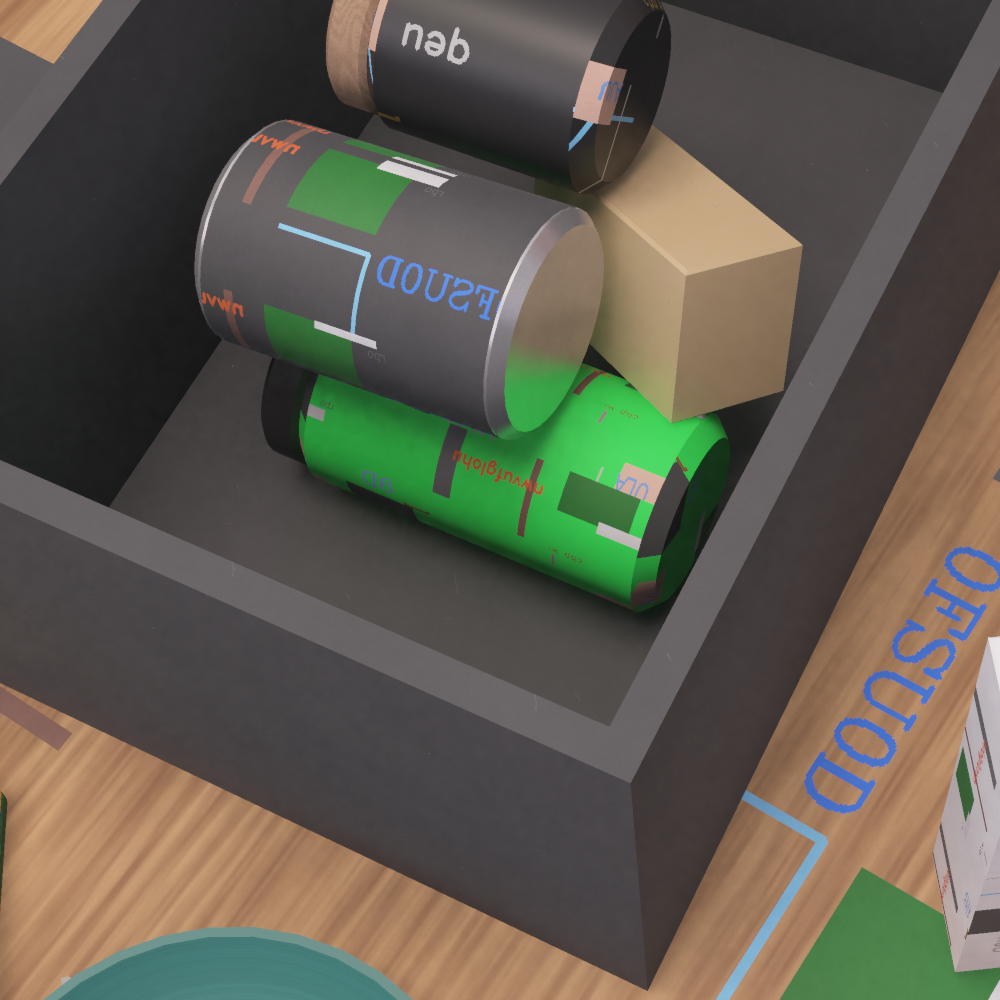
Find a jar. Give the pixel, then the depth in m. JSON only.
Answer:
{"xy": [531, 493], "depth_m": 0.687}

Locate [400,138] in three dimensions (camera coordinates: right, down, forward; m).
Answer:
(-0.039, -0.142, 0.840)

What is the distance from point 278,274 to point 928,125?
19.7 cm

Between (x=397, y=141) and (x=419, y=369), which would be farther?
(x=397, y=141)

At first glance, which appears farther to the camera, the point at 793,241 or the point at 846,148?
the point at 846,148

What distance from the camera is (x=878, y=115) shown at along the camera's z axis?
0.826 metres

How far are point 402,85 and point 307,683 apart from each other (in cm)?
20.2

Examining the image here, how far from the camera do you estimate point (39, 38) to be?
88.7cm

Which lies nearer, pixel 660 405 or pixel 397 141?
pixel 660 405

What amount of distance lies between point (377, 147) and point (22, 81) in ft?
0.879

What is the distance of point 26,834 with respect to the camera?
71.1 cm

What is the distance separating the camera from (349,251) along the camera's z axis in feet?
2.094

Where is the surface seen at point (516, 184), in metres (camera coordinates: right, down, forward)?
(0.006, -0.121, 0.824)

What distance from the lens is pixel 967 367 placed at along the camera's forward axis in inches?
30.31

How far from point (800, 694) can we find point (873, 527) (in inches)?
2.68

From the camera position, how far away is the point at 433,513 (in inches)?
28.01

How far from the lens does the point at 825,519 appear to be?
2.097 feet

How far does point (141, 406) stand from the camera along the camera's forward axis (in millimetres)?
761
